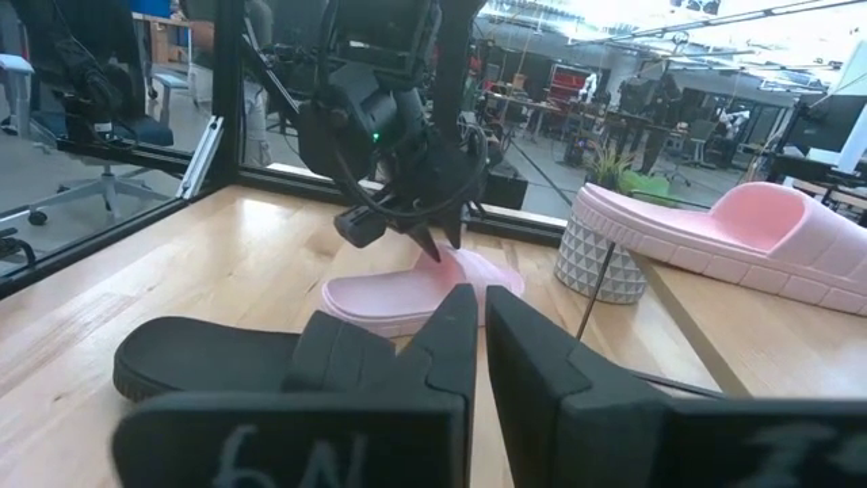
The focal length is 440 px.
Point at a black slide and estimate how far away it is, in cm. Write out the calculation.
Location: (182, 354)
Endpoints: (115, 361), (391, 345)
Apparent size = √((391 − 115)² + (361 − 345)²) = 276 px
Physical size ≈ 18.2 cm
Distance = focal length × physical size ÷ apparent size = 440 × 18.2 ÷ 276 = 29.0 cm
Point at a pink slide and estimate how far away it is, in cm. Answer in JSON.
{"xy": [772, 243], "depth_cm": 30.5}
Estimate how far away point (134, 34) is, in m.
2.191
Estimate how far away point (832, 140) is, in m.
3.047
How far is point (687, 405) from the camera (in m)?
0.036
